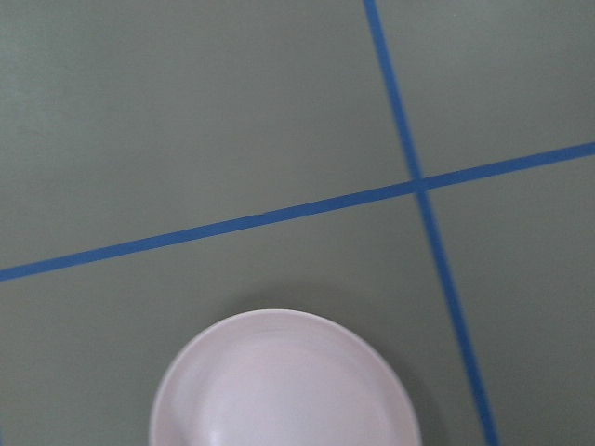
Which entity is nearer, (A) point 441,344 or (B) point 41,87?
(A) point 441,344

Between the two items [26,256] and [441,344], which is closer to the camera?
[441,344]

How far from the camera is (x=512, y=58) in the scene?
35.8 cm

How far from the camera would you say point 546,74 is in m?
0.356

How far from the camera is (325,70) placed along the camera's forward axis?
36.3 centimetres

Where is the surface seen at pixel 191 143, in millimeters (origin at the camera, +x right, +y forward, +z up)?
(-89, 364, 69)

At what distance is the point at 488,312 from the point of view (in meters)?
0.344

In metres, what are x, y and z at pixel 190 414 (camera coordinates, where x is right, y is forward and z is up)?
(-0.083, 0.334, -0.147)

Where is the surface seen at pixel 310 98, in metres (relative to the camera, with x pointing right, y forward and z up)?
(0.011, 0.362, 0.106)

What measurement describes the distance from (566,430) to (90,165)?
0.442 metres

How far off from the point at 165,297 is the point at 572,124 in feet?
1.194

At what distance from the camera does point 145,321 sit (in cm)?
35.8

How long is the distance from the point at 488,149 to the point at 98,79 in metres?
0.335

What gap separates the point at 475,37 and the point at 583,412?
31.4cm

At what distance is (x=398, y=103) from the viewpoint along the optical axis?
35.9 cm

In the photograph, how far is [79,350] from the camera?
35.9 cm

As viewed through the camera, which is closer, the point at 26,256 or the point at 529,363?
the point at 529,363

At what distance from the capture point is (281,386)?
336 millimetres

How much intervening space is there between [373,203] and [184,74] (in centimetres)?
19.4

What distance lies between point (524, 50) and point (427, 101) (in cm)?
9.2

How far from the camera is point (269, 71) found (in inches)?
14.38
